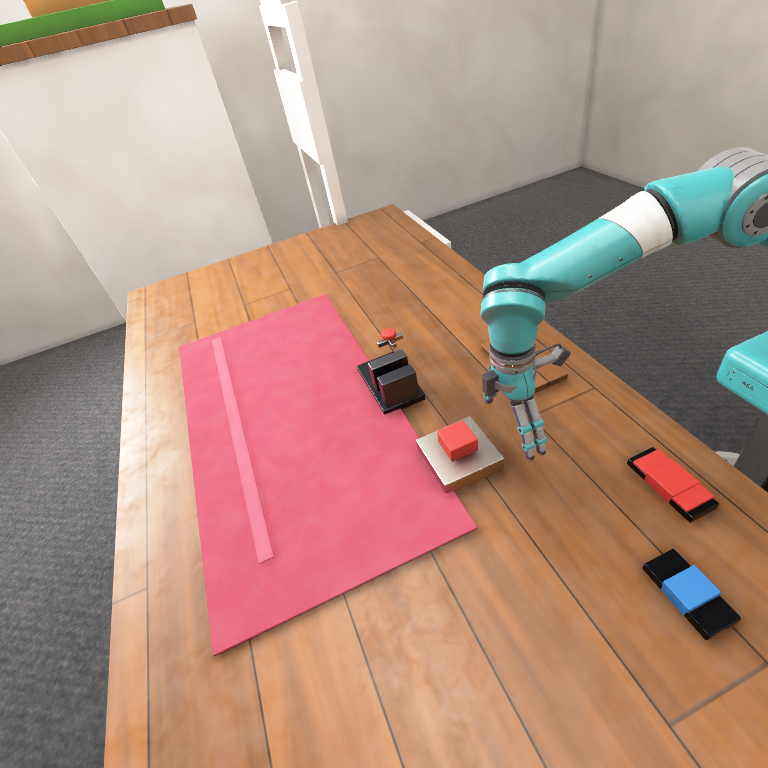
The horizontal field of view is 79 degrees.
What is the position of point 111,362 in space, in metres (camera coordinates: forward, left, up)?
(2.595, 1.527, 0.120)

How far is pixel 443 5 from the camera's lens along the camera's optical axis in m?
2.548

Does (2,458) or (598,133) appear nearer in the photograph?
(2,458)

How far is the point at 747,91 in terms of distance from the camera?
7.550 feet

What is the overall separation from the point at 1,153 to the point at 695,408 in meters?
3.247

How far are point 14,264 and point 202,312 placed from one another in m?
1.931

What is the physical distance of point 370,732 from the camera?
541 mm

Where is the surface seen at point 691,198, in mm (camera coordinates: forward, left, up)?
(481, -319, 193)

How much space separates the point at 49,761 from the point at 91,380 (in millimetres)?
1770

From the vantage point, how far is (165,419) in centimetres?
101.0

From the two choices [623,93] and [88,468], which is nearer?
[88,468]

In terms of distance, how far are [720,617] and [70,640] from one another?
1.740m

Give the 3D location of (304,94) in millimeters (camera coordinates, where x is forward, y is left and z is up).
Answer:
(1344, 231, 840)

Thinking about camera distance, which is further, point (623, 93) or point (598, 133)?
point (598, 133)

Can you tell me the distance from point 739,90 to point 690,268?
926 mm

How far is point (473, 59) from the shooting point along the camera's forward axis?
9.088ft

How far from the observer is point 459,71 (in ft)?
9.120

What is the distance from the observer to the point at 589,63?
3.057 meters

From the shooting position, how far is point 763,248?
236.2cm

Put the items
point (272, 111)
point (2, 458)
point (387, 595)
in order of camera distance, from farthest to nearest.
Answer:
point (272, 111) > point (2, 458) > point (387, 595)

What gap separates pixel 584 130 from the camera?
3.337 meters

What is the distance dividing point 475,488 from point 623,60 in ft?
10.819

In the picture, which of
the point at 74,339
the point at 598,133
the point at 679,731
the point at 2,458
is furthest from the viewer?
the point at 598,133
